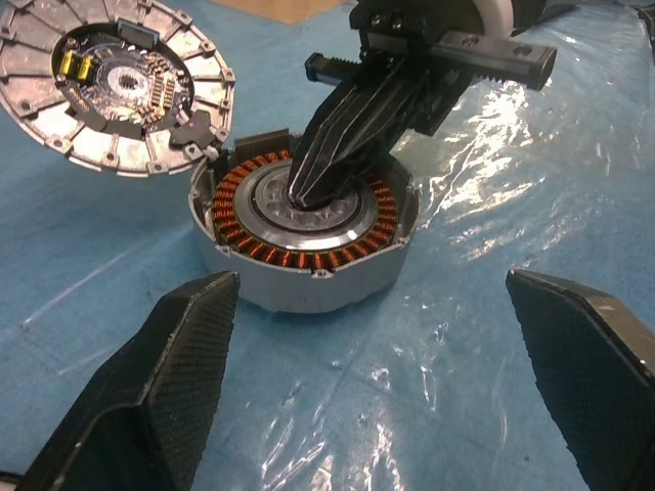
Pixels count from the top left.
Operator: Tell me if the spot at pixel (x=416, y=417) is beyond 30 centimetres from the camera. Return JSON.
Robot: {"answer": false}
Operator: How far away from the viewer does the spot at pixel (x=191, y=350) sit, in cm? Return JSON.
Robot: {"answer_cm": 7.5}
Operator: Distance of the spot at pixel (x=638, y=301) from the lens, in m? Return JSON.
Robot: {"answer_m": 0.182}
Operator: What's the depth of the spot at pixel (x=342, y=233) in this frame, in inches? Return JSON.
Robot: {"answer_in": 6.0}
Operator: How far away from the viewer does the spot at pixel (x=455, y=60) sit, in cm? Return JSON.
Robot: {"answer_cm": 15.1}
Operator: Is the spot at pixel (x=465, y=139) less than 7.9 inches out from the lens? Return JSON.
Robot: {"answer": false}
